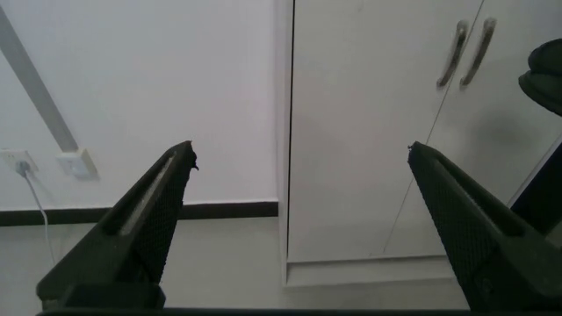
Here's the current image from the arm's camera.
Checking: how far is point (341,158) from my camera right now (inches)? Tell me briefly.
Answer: About 16.3 inches from the camera.
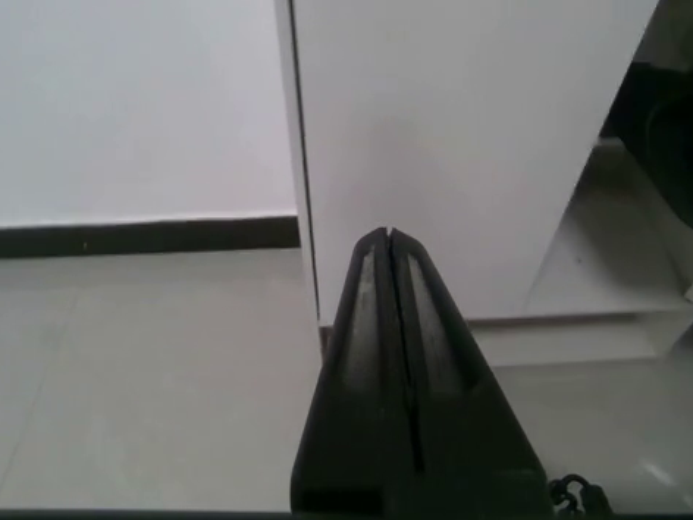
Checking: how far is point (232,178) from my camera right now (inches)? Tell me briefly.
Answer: About 22.8 inches from the camera.
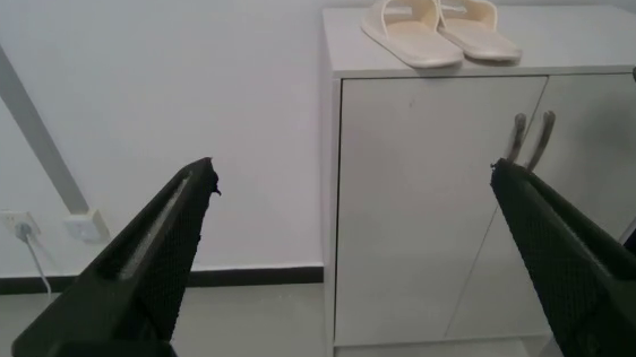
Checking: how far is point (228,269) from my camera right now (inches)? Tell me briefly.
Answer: About 32.1 inches from the camera.
